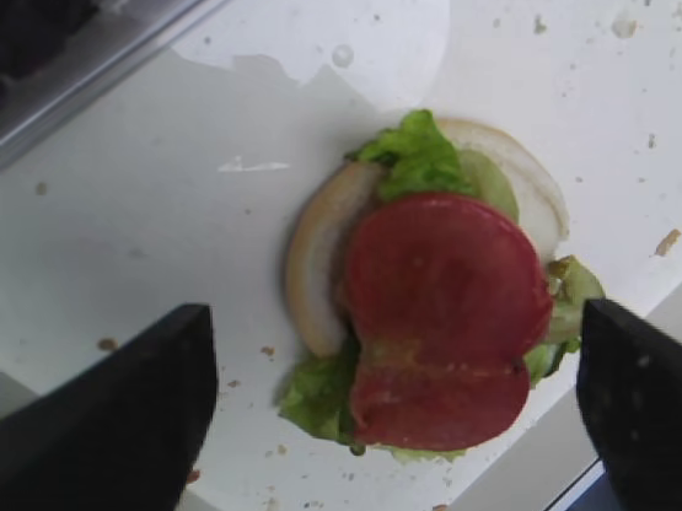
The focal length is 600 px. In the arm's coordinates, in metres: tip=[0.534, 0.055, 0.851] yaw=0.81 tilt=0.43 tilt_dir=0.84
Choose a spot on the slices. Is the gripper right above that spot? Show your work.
Slices: at (442, 333)
Going straight down, the gripper lands at: (336, 269)
Error right in the picture: about 0.021 m
Error up in the picture: about -0.015 m
Picture right, in the arm's axes = (cos(yaw), sin(yaw)) = (cos(0.81), sin(0.81)) = (0.689, 0.724)
Picture up, in the arm's axes = (-sin(yaw), cos(yaw)) = (-0.724, 0.689)
Move = error right * picture right + error up * picture up = 0.021 * (0.689, 0.724) + (-0.015) * (-0.724, 0.689) = (0.025, 0.005) m
Goal = tip + move = (0.534, 0.055) + (0.025, 0.005) = (0.559, 0.060) m
Length of the move = sqrt(0.025^2 + 0.005^2) = 0.025 m
Lined up (within 0.02 m)? 0.025 >= 0.02, so no
